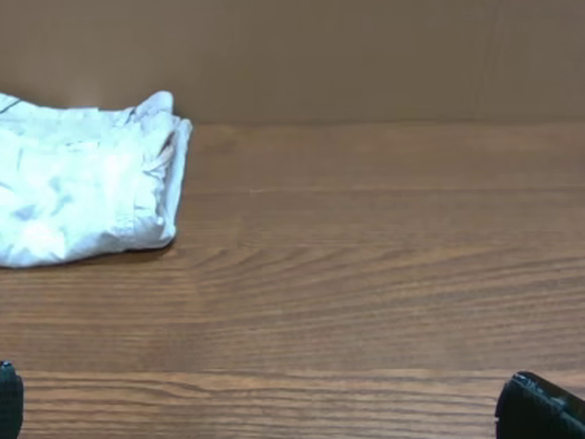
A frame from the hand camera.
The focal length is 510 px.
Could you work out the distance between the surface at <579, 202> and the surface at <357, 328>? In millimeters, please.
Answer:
261
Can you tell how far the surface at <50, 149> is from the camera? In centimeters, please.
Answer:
46.2
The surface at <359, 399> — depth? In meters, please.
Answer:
0.279
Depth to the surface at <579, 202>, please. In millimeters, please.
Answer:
454
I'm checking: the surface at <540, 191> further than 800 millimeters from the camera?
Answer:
No.
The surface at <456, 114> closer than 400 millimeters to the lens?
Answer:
No.
